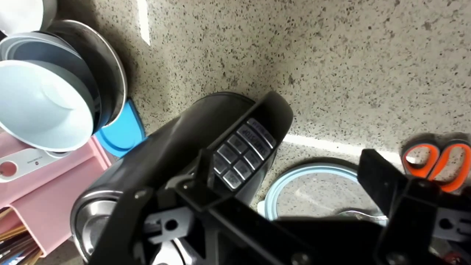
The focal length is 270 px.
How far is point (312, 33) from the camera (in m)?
0.33
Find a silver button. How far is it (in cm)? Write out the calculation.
Location: (245, 133)
Endpoints: (240, 126), (268, 155)
Span in pixels = sqrt((268 - 240)^2 + (155 - 126)^2) = 40 px
Physical span ≈ 3.0 cm
Distance from the camera = focal length * physical span / span in pixels = 270 * 3.0 / 40 = 20.2 cm
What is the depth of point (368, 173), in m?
0.15
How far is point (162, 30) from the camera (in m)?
0.40
